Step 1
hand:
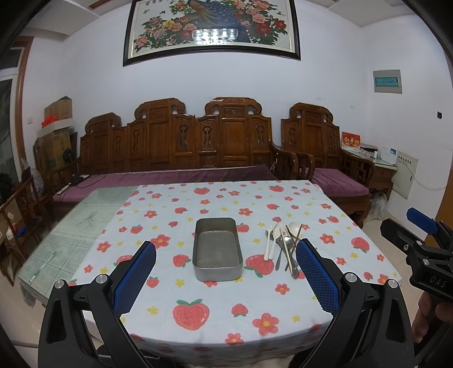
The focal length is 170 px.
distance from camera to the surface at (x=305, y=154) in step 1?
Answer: 109 cm
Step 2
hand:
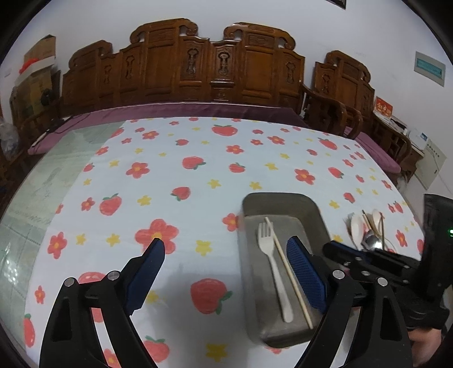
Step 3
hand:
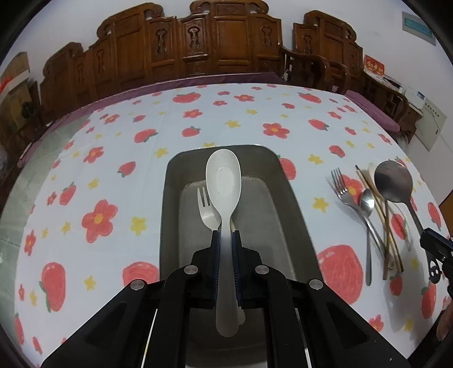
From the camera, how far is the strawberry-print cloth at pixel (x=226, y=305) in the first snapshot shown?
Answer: 33 cm
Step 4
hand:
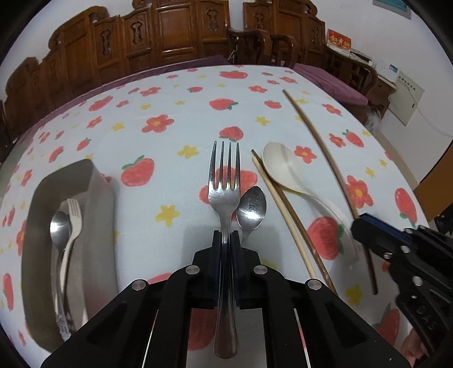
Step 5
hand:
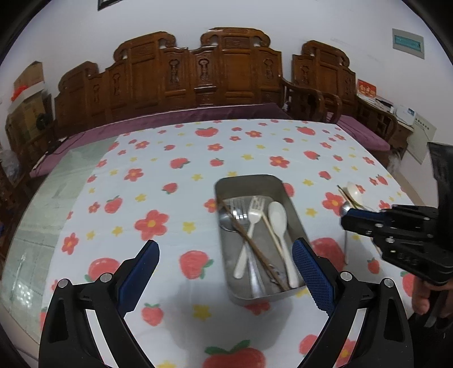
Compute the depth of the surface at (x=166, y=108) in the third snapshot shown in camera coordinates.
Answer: 39 cm
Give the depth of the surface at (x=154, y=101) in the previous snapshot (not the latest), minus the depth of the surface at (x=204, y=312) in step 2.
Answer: 14 cm
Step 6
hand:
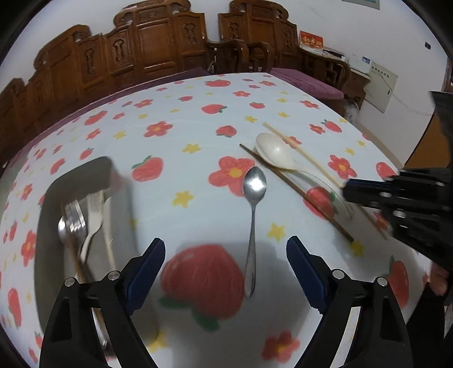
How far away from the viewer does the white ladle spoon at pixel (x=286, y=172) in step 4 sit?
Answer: 19 cm
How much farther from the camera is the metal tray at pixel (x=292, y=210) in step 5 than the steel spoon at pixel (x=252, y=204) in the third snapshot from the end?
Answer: 11 cm
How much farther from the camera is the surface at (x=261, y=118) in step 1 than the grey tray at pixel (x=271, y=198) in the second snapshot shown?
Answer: 124 cm
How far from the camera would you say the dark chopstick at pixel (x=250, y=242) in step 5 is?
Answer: 26 cm
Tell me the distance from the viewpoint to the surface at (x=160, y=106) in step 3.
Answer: 41 cm
